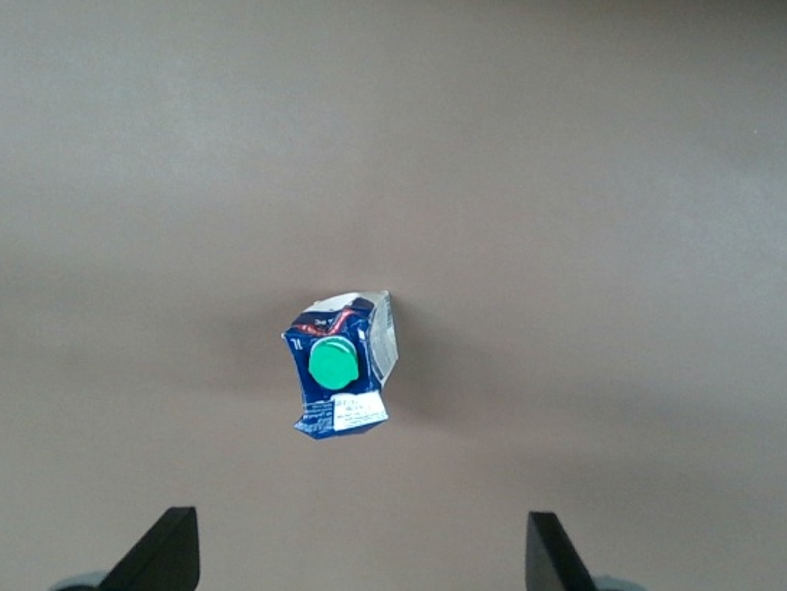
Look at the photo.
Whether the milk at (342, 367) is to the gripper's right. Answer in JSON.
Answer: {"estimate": false}
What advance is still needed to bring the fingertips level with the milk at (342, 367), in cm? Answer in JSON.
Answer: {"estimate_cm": 20.5}
